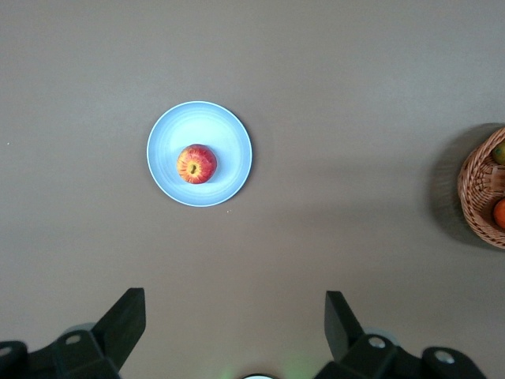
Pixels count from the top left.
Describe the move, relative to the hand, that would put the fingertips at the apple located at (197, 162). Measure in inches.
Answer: left by 3.6, up by 3.3, forward by 15.2
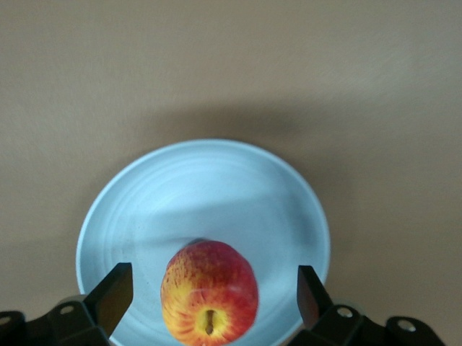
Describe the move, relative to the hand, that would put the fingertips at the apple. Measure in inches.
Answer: left by 0.2, down by 0.6, forward by 0.7
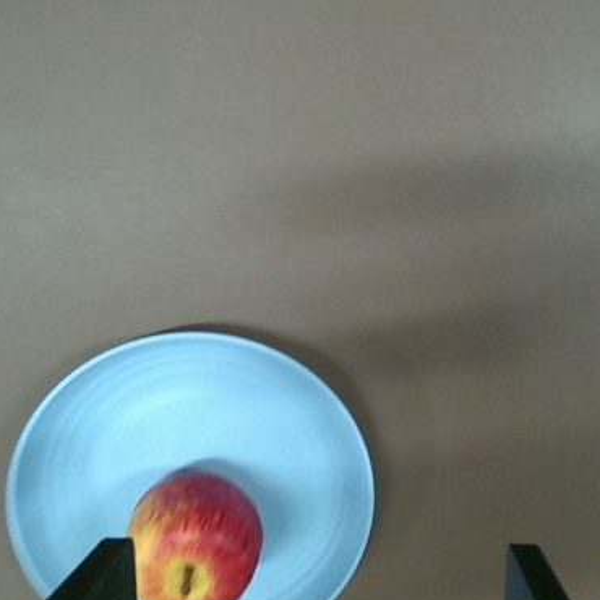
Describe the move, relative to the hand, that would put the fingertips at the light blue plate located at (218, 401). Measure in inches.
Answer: left by 2.8, up by 0.5, forward by 7.7
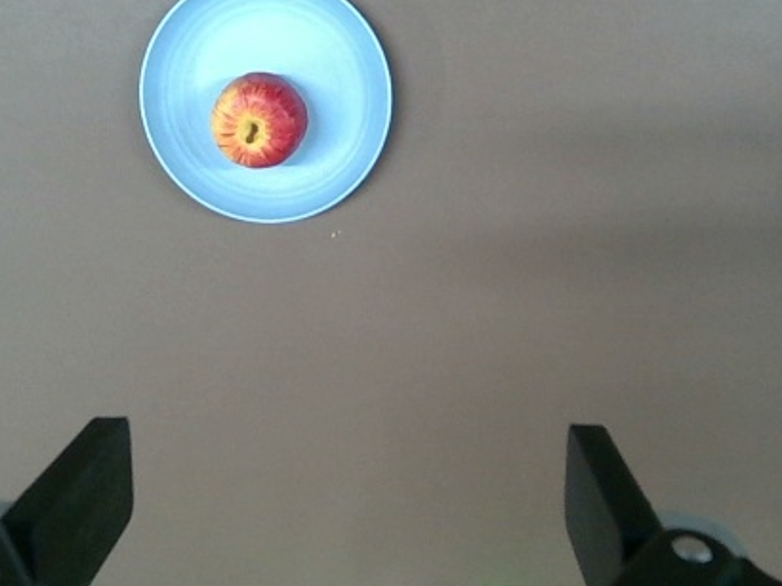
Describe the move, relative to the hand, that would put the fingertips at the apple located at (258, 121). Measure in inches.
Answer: left by 3.7, up by 3.0, forward by 15.4
